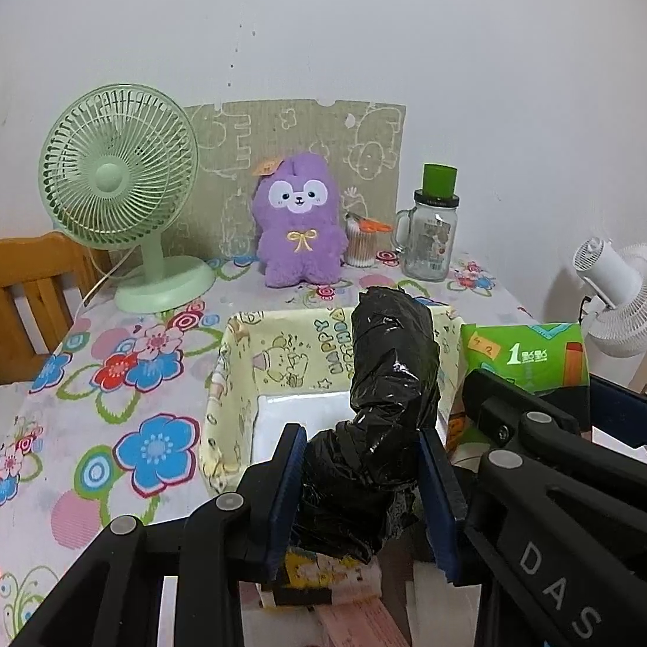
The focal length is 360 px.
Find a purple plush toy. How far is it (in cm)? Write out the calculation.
Location: (303, 242)
Opposite edges: (260, 225), (338, 215)
Span in pixels = √((338 - 260)² + (225 - 215)²) = 79 px
True span ≈ 12.0 cm
Depth = focal length · true span / span in pixels = 360 · 12.0 / 79 = 54.7 cm
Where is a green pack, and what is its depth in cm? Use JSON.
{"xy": [545, 358], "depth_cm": 12.4}
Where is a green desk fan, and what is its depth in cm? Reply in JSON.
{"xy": [117, 170], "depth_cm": 30.5}
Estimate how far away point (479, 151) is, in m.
0.600
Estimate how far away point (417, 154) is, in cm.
59.0
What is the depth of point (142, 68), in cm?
38.7
